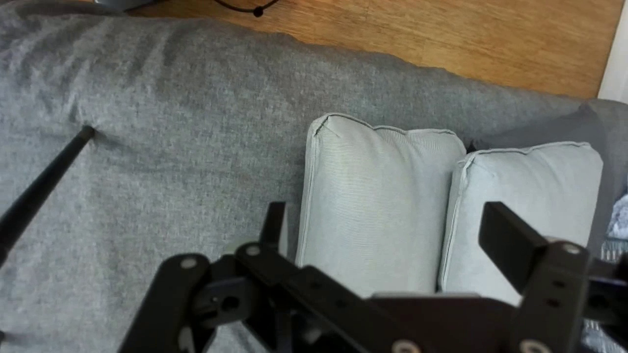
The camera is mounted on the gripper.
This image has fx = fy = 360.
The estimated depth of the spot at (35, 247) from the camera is 660 millimeters.
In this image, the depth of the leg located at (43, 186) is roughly 461 millimeters.
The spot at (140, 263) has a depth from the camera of 717 millimeters.
